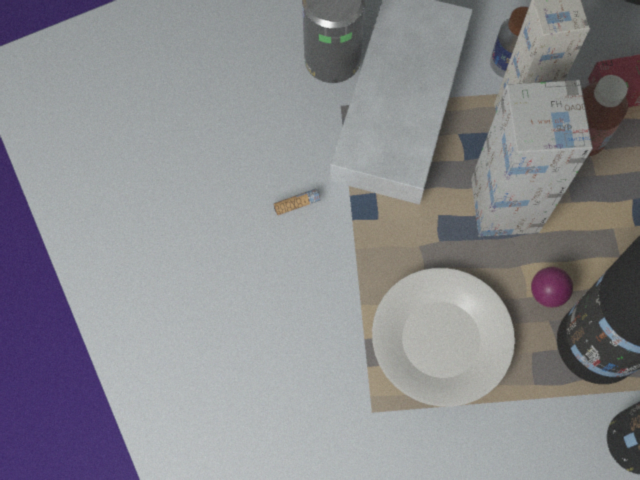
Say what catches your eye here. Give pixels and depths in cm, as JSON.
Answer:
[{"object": "ball", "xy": [552, 287], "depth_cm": 92.5}]

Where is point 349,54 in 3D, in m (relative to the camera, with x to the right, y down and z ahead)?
(0.032, -0.204, 1.002)

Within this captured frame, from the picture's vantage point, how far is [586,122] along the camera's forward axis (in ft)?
2.629

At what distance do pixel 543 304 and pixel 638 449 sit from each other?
176 millimetres

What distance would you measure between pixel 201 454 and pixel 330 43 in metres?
0.447

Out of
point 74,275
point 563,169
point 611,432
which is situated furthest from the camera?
point 74,275

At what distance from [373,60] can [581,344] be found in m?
0.384

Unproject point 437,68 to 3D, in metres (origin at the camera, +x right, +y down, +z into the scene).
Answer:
(0.131, -0.191, 1.012)

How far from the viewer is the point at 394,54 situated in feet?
3.342

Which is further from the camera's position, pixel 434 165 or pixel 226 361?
pixel 434 165

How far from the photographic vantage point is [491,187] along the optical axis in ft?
2.975

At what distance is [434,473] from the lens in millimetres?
902

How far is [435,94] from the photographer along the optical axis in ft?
3.283

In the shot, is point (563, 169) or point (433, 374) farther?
point (433, 374)

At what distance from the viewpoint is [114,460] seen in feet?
5.800

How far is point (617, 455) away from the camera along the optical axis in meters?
0.888

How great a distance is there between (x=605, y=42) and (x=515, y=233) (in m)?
0.272

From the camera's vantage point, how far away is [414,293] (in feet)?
3.131
